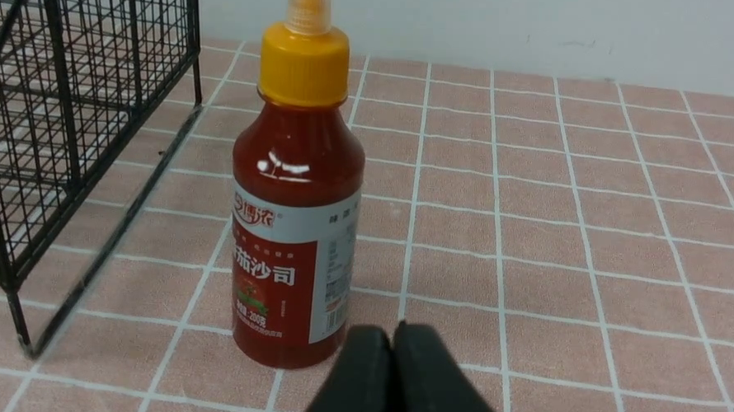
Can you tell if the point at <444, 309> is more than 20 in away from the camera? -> Nope
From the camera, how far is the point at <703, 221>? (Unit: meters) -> I'd estimate 0.451 m.
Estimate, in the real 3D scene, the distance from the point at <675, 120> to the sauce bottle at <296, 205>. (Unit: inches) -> roughly 15.2 in
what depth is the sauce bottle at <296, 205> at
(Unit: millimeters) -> The camera is 271 mm from the sauce bottle at <296, 205>.
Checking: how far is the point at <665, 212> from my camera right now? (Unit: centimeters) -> Roughly 45.4 cm.
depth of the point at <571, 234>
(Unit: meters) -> It's about 0.429 m away.
